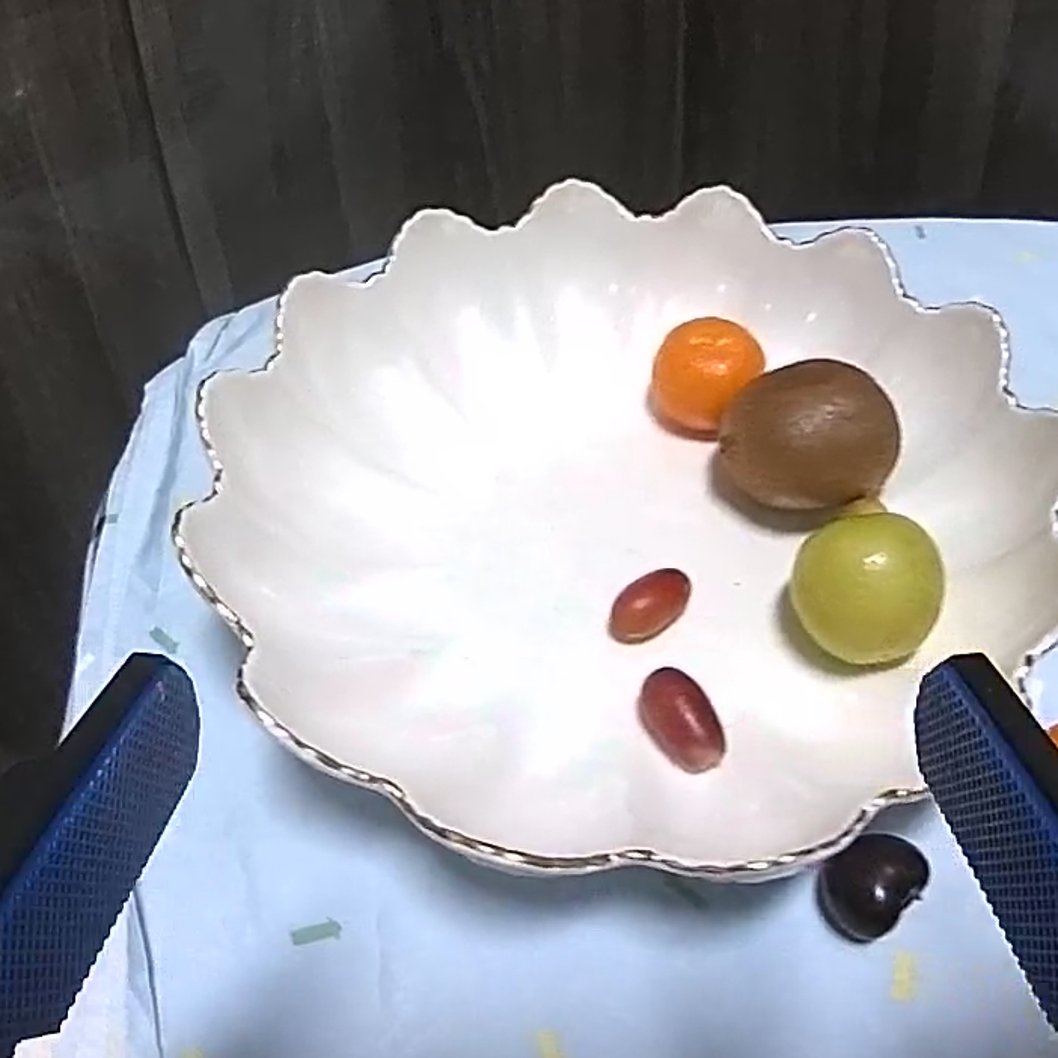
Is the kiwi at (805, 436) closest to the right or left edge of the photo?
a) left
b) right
b)
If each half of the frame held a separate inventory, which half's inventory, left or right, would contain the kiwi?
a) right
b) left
a)
